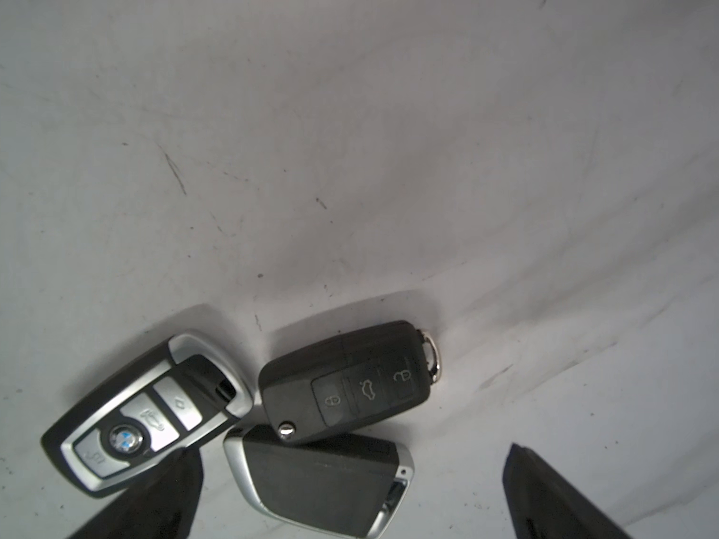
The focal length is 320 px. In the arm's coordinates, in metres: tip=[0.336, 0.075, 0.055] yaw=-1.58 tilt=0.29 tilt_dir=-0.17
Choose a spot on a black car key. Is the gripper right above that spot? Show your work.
Black car key: pixel (360, 376)
Going straight down, the gripper lands at: (352, 417)
Offset right in the picture ≈ 0.002 m
Offset up in the picture ≈ 0.015 m
Picture right, in the arm's axes = (cos(yaw), sin(yaw)) = (cos(-1.58), sin(-1.58)) = (-0.009, -1.000)
Picture up, in the arm's axes = (-sin(yaw), cos(yaw)) = (1.000, -0.009)
Move = offset right · picture right + offset up · picture up = 0.002 · (-0.009, -1.000) + 0.015 · (1.000, -0.009) = (0.015, -0.002) m
Target = tip + move = (0.336, 0.075) + (0.015, -0.002) = (0.351, 0.073) m
Length of the move = √(0.015² + (-0.002)²) = 0.015 m
Lined up (within 0.02 m)? 0.015 < 0.02, so yes
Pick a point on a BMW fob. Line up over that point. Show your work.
BMW fob: pixel (332, 487)
Going straight down, the gripper lands at: (352, 417)
Offset right in the picture ≈ -0.009 m
Offset up in the picture ≈ -0.031 m
Picture right, in the arm's axes = (cos(yaw), sin(yaw)) = (cos(-1.58), sin(-1.58)) = (-0.009, -1.000)
Picture up, in the arm's axes = (-sin(yaw), cos(yaw)) = (1.000, -0.009)
Move = offset right · picture right + offset up · picture up = -0.009 · (-0.009, -1.000) + (-0.031) · (1.000, -0.009) = (-0.031, 0.009) m
Target = tip + move = (0.336, 0.075) + (-0.031, 0.009) = (0.305, 0.084) m
Length of the move = √((-0.031)² + 0.009²) = 0.032 m
Lined up before the move (within 0.02 m)? 0.032 ≥ 0.02, so no
